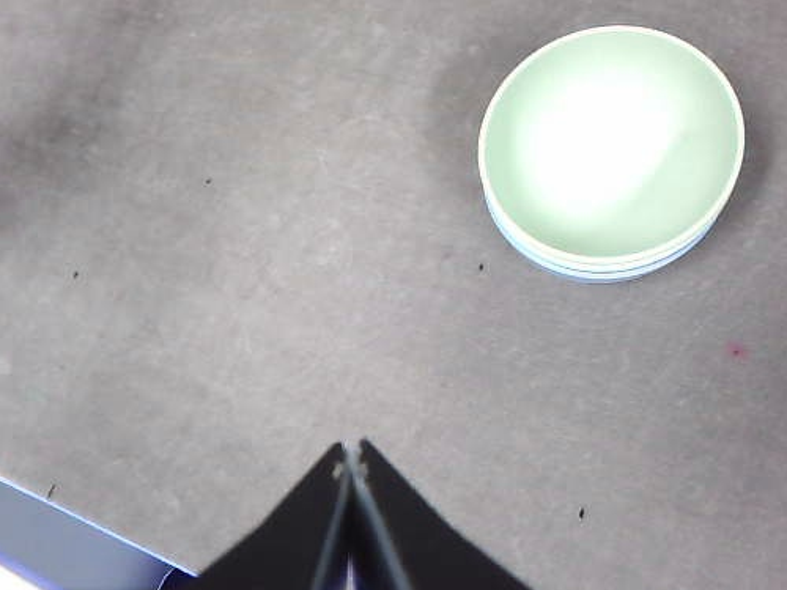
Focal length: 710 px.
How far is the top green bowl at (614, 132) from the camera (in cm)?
39.6
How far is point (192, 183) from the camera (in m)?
0.533
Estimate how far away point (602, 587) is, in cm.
40.3
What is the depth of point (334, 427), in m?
0.461
